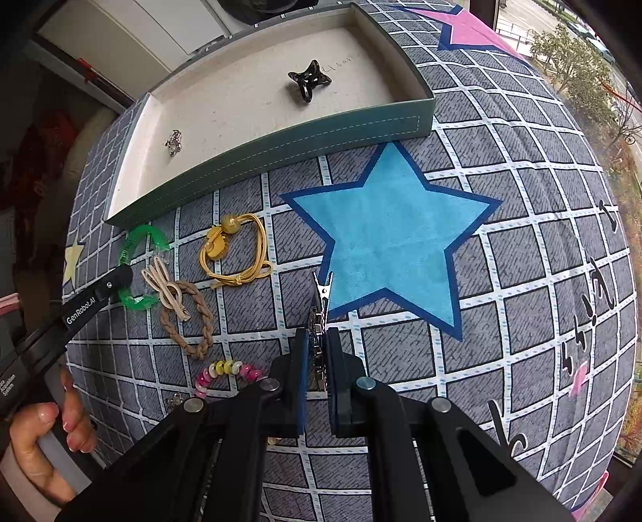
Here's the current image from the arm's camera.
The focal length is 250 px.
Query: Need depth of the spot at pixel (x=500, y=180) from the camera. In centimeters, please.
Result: about 11.7 centimetres
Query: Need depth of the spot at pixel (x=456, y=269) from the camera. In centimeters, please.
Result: about 12.1 centimetres
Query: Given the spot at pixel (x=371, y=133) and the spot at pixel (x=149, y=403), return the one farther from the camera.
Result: the spot at pixel (x=149, y=403)
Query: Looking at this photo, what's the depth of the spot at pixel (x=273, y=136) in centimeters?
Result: about 12.7 centimetres
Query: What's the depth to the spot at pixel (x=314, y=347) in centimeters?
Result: about 12.0 centimetres
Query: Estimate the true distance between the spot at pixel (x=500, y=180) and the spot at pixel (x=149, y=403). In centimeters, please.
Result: about 33.1 centimetres
